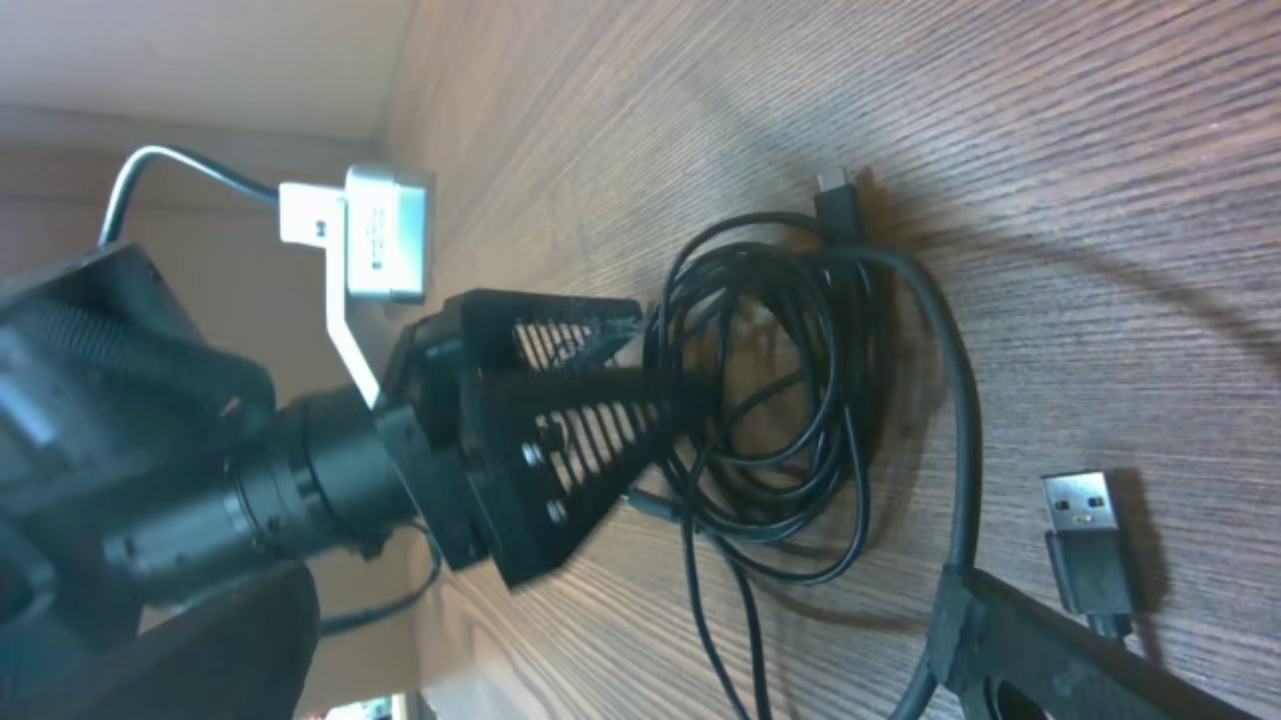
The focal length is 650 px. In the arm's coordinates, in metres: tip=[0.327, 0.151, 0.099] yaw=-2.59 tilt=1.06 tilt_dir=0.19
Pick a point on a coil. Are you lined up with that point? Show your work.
Coil: pixel (787, 401)
Spot straight below the gripper: (1037, 483)
Gap right in the image ~ -0.083 m
Gap up in the image ~ 0.006 m
Image right, in the arm's axes = (cos(yaw), sin(yaw)) = (cos(-2.59), sin(-2.59)) = (-0.852, -0.524)
Image up, in the arm's axes = (-sin(yaw), cos(yaw)) = (0.524, -0.852)
Move = gap right * image right + gap up * image up = -0.083 * (-0.852, -0.524) + 0.006 * (0.524, -0.852) = (0.074, 0.038) m
Goal = tip + move = (0.327, 0.151) + (0.074, 0.038) = (0.401, 0.189) m
Distance to move = sqrt(0.074**2 + 0.038**2) = 0.083 m
Lined up (within 0.02 m)? 0.083 >= 0.02, so no
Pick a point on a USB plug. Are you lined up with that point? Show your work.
USB plug: pixel (1091, 545)
Spot straight below the gripper: (1037, 483)
Gap right in the image ~ 0.014 m
Gap up in the image ~ -0.010 m
Image right, in the arm's axes = (cos(yaw), sin(yaw)) = (cos(-2.59), sin(-2.59)) = (-0.852, -0.524)
Image up, in the arm's axes = (-sin(yaw), cos(yaw)) = (0.524, -0.852)
Move = gap right * image right + gap up * image up = 0.014 * (-0.852, -0.524) + (-0.010) * (0.524, -0.852) = (-0.017, 0.001) m
Goal = tip + move = (0.327, 0.151) + (-0.017, 0.001) = (0.310, 0.152) m
Distance to move = sqrt((-0.017)**2 + 0.001**2) = 0.017 m
Lined up (within 0.02 m)? 0.017 < 0.02, so yes
